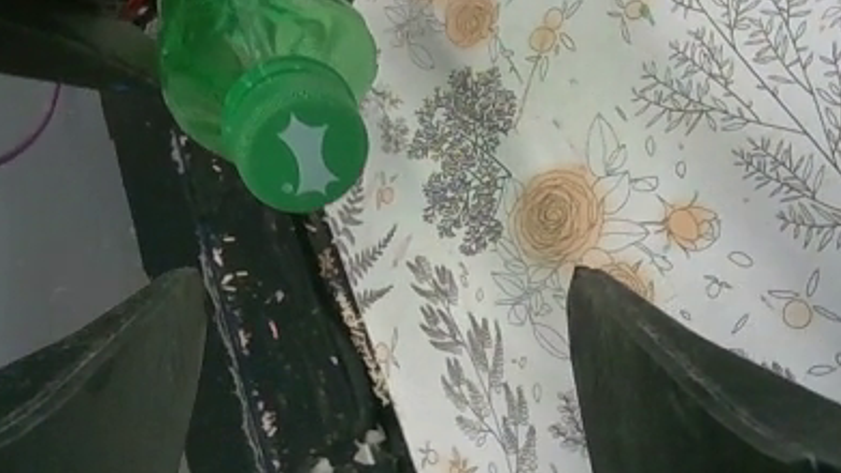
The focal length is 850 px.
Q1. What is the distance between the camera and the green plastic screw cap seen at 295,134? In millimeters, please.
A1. Roughly 181 millimeters from the viewpoint.

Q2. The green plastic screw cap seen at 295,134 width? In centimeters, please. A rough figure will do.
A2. 3 centimeters or so.

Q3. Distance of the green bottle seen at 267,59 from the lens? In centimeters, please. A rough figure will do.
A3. About 21 centimeters from the camera.

